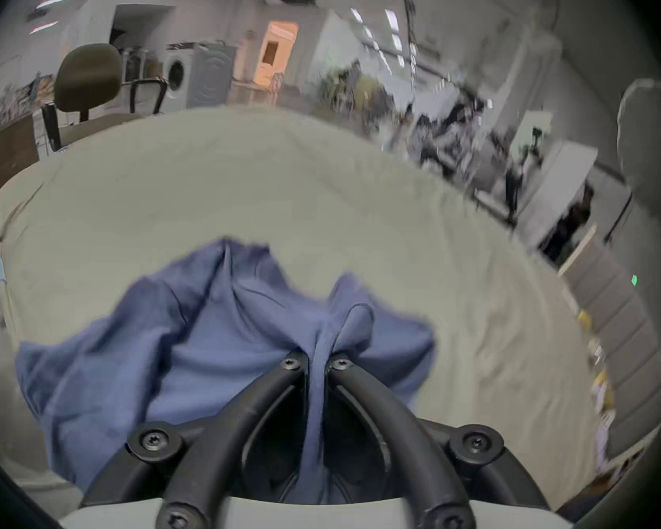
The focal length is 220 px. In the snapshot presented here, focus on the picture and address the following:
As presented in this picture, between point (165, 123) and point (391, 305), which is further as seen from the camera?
point (165, 123)

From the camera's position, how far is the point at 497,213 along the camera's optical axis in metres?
2.268

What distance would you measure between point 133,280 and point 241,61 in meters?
7.739

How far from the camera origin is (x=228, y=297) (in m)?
0.149

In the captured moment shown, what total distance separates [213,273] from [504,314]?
464 millimetres

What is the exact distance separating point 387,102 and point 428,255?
513.7 cm

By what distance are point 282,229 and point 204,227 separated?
95 millimetres

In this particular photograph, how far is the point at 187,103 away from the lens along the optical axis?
1.464 m

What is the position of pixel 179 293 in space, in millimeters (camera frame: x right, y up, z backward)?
(-107, -22, -136)

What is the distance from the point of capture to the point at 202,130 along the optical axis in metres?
0.406

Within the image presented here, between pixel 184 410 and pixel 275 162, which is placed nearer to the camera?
pixel 184 410

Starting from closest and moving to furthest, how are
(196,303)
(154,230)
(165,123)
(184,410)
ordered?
(184,410)
(196,303)
(154,230)
(165,123)

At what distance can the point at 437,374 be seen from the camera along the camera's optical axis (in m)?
0.205

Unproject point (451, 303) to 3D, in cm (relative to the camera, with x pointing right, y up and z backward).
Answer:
(17.5, -5.8, -29.3)

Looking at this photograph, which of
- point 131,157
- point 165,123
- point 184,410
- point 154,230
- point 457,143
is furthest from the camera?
point 457,143

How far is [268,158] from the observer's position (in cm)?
39.2

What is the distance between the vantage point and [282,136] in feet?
1.680

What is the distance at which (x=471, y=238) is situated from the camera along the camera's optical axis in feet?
1.679

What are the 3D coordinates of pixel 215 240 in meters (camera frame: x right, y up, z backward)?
(-0.125, 0.026, -0.222)

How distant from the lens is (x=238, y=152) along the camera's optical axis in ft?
1.229

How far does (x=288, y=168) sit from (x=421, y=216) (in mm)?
296
